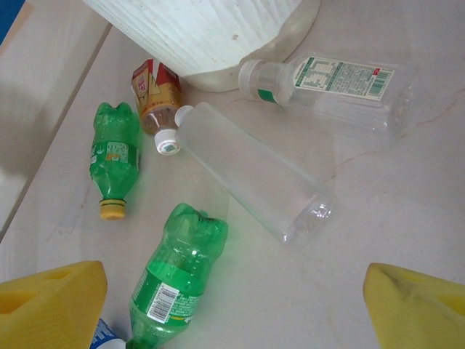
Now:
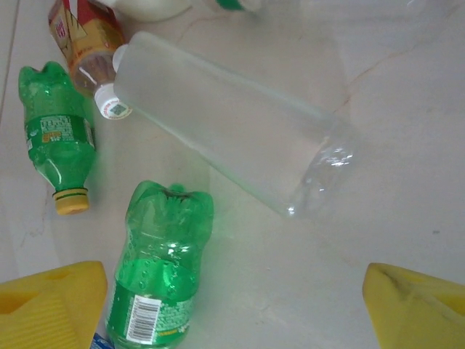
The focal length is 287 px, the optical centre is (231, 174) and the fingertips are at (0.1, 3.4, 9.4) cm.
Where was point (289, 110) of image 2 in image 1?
[294, 174]
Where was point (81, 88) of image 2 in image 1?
[145, 127]
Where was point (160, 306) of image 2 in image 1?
[177, 295]
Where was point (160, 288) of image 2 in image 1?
[181, 281]
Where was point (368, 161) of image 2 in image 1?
[341, 218]
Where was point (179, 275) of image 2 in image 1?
[195, 276]
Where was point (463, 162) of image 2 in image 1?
[401, 229]
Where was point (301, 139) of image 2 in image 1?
[299, 194]
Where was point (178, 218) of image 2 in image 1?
[204, 233]
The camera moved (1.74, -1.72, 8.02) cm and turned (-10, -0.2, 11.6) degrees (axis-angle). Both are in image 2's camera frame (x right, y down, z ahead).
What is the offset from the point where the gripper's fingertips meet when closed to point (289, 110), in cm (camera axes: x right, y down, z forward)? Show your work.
Same point in image 1: (294, 174)
Lens distortion: small
Without the rotation = (294, 174) rotated by (10, 0.2, -11.6) degrees = (290, 111)
Parallax in x = 290 − 289 = 1 px, too small to triangulate
Depth ≈ 14.2 cm
Right of the camera = (x − centre x) × depth ÷ focal length = (289 − 231) × 14.2 ÷ 287 = 2.9 cm
Down from the camera = (y − centre y) × depth ÷ focal length = (110 − 174) × 14.2 ÷ 287 = -3.2 cm
From the fingertips = (right, down, depth) − fingertips = (2.9, -3.2, 14.2) − (0.1, 3.4, 9.4) = (2.8, -6.6, 4.8) cm
If I closed now, would that point be between the fingertips? no
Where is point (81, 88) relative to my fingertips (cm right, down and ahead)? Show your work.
Same point in image 1: (145, 127)
Lens distortion: small
Without the rotation = (145, 127) rotated by (10, 0.2, -11.6) degrees = (130, 93)
Parallax in x = 130 − 81 = 49 px
Pixels from centre = 130 − 231 = -101 px
Depth = (focal length × move right − pixels from centre × move ahead) ÷ parallax = (287 × 1.74 − (-101) × 8.02) ÷ 49 = (499.38 − (-810.02)) ÷ 49 = 1309.4 ÷ 49 = 26.7 cm
Right of the camera ≈ -14.1 cm
Down from the camera ≈ -8.1 cm
From the fingertips = (right, down, depth) − fingertips = (-14.1, -8.1, 26.7) − (0.1, 3.4, 9.4) = (-14.2, -11.5, 17.3) cm
If I closed now, would that point be between the fingertips? no
